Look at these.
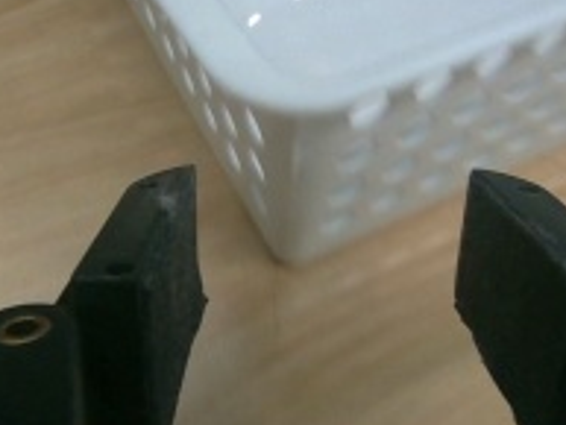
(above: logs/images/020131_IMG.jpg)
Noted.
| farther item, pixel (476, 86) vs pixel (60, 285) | Pixel (60, 285). |
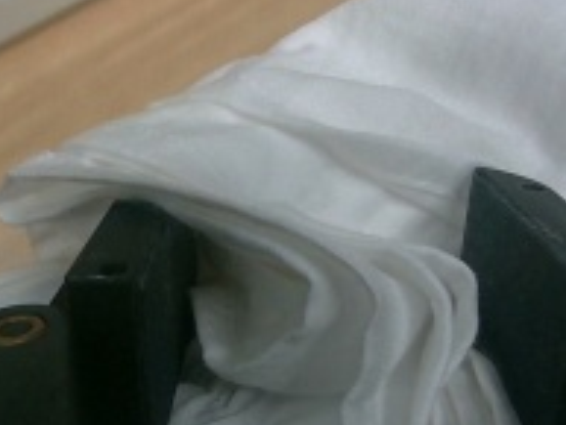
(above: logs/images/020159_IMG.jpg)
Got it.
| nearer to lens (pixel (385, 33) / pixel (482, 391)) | Pixel (482, 391). |
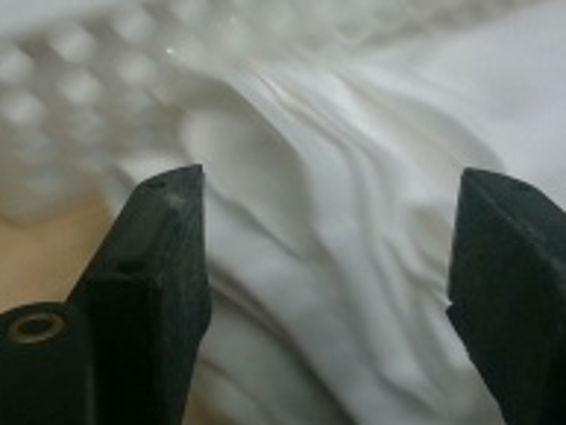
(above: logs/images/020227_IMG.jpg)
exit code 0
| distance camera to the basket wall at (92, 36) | 14.4 centimetres. |
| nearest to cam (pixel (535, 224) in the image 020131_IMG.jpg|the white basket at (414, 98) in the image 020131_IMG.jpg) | Pixel (535, 224) in the image 020131_IMG.jpg. |
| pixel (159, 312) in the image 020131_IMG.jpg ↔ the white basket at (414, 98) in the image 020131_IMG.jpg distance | 6.9 centimetres. |
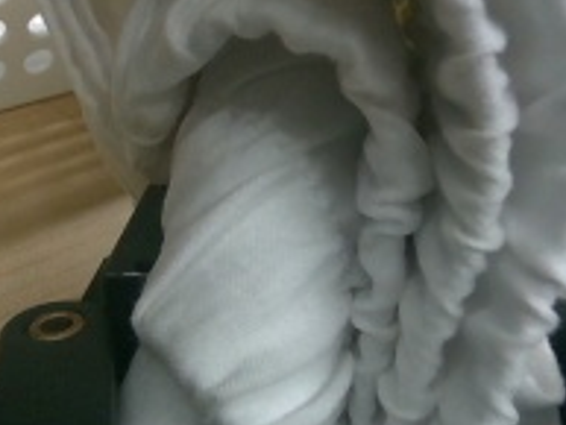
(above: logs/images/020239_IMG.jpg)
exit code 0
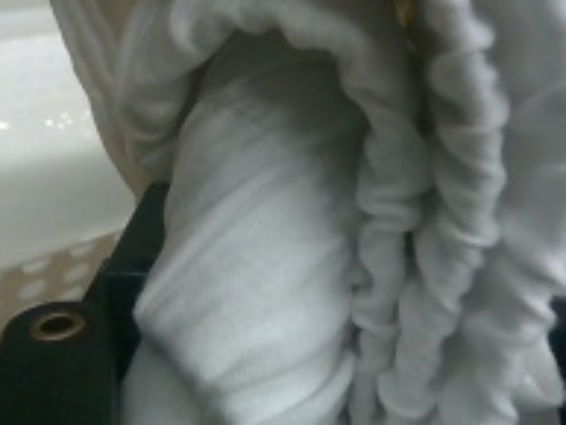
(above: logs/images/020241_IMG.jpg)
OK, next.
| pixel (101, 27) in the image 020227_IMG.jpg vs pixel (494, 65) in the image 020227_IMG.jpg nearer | Pixel (101, 27) in the image 020227_IMG.jpg. |
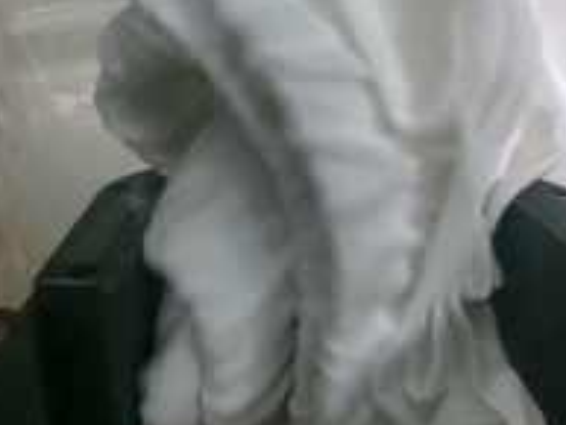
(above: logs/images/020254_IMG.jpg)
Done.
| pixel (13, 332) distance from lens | 6.6 centimetres. |
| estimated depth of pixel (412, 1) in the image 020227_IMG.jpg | 21.5 centimetres. |
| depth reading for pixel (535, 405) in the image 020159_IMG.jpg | 8.3 centimetres. |
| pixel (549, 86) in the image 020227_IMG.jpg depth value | 19.8 centimetres. |
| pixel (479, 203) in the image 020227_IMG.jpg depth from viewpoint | 9.7 centimetres. |
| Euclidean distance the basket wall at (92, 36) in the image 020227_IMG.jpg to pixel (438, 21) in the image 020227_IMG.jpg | 14.5 centimetres. |
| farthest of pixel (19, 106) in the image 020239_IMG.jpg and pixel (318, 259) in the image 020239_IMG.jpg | Pixel (19, 106) in the image 020239_IMG.jpg. |
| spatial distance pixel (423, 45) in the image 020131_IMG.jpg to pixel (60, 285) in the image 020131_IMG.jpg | 14.6 centimetres. |
